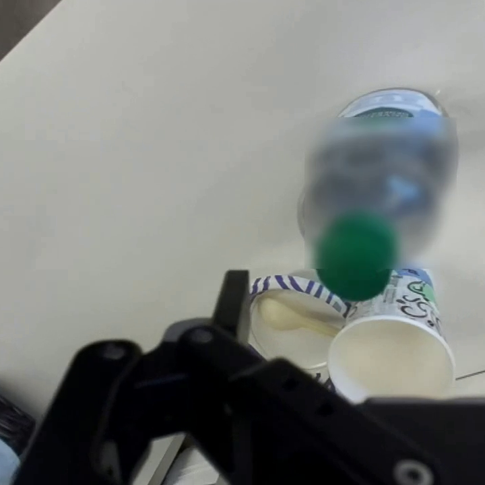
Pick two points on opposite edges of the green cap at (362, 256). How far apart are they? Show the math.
Physical span: about 2.9 cm
Edge pixels: (315, 256), (396, 256)
Apparent span = 396 - 315 = 81 px
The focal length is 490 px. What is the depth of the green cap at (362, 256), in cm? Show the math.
Distance = focal length * physical span / apparent span = 490 * 2.9 / 81 = 17.5 cm
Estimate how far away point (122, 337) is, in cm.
54.1
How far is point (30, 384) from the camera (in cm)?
61.4
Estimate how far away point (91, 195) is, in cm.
46.4
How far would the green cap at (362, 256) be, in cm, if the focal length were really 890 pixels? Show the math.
Distance = focal length * physical span / apparent span = 890 * 2.9 / 81 = 31.9 cm
